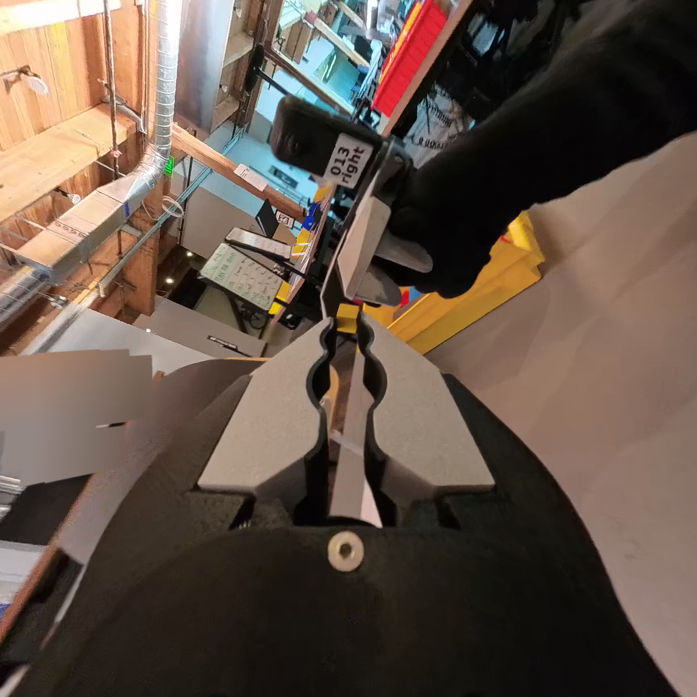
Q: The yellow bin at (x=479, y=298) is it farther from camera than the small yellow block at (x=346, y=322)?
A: yep
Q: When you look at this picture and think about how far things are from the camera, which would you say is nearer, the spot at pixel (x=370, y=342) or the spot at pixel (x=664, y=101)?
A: spot at pixel (x=370, y=342)
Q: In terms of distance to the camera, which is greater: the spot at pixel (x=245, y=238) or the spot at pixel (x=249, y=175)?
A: spot at pixel (x=249, y=175)
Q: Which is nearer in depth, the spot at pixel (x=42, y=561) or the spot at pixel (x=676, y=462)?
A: spot at pixel (x=676, y=462)
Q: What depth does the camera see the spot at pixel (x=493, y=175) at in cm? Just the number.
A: 21.9
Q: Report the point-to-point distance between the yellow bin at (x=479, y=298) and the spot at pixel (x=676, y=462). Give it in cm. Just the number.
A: 25.2
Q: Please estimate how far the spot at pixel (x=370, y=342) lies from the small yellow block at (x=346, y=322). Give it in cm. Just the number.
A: 2.9
